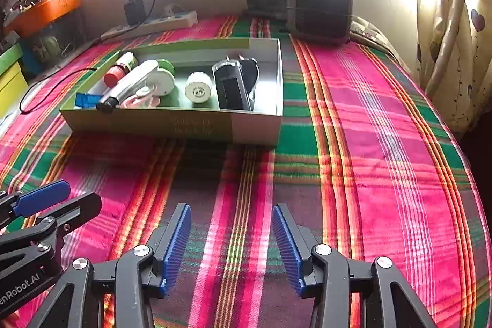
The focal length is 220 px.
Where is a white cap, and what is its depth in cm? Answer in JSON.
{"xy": [198, 91], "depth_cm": 20.9}
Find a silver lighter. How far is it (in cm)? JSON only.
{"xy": [127, 86], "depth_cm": 17.8}
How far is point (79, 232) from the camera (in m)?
0.135
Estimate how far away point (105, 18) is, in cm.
49.1
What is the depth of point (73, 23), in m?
0.453
